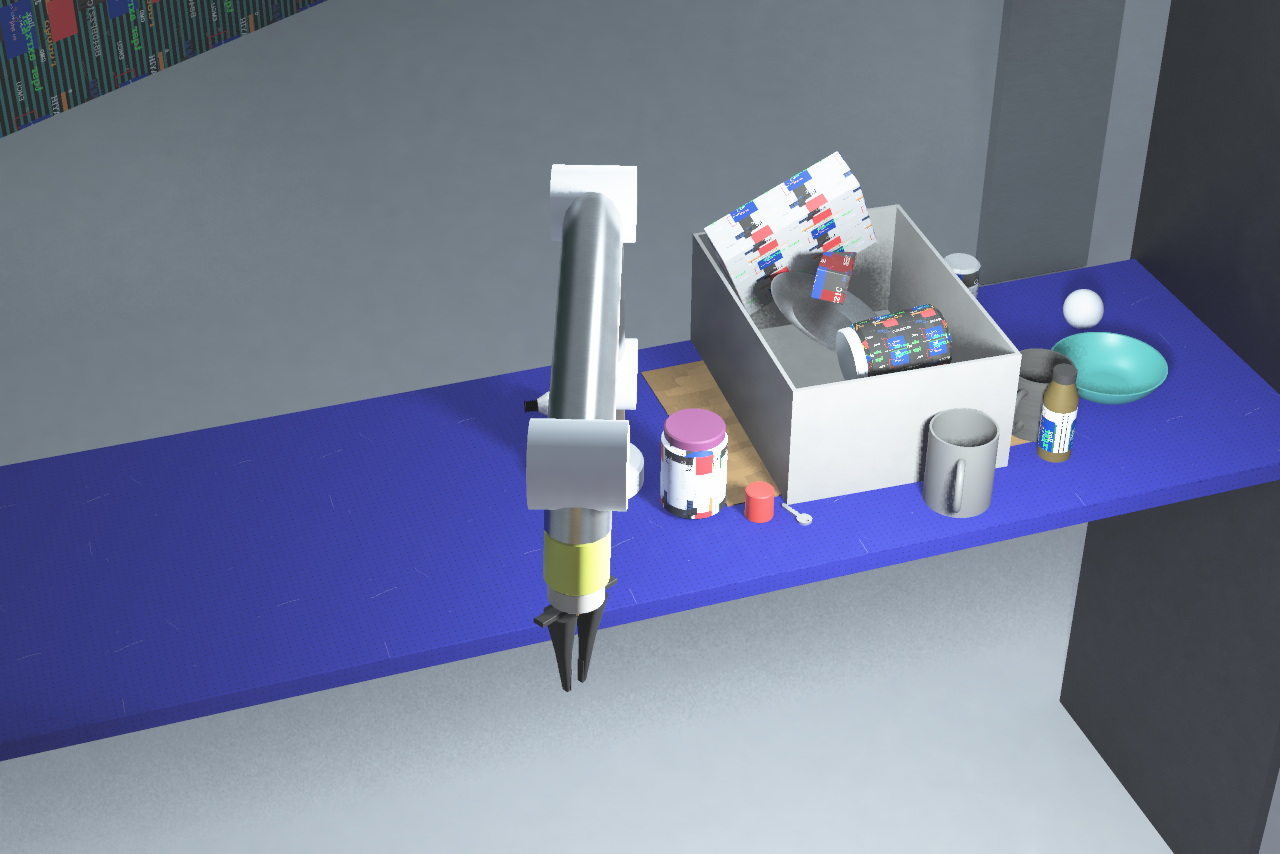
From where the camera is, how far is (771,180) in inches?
204.91

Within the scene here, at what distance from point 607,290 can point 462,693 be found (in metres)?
1.61

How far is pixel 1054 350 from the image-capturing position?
2.84 metres

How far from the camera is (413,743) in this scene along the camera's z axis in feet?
11.64

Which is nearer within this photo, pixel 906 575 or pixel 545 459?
pixel 545 459

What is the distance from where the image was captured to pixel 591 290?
2177 millimetres

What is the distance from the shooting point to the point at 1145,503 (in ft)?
8.70

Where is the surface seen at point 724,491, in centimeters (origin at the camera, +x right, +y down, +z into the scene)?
(10.4, 8.0, 258.8)

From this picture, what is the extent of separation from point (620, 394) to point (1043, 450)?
1.874 feet

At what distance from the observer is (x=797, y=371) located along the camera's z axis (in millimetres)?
2861

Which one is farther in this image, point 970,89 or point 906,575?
point 970,89

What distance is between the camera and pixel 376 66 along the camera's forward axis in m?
5.73

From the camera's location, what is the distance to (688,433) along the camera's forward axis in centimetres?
253.4

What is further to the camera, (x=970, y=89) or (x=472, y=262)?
(x=970, y=89)

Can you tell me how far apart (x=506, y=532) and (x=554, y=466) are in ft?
2.02

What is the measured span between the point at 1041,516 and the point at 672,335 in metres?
2.08

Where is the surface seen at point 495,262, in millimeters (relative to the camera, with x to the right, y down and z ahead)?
(-336, -382, 4868)
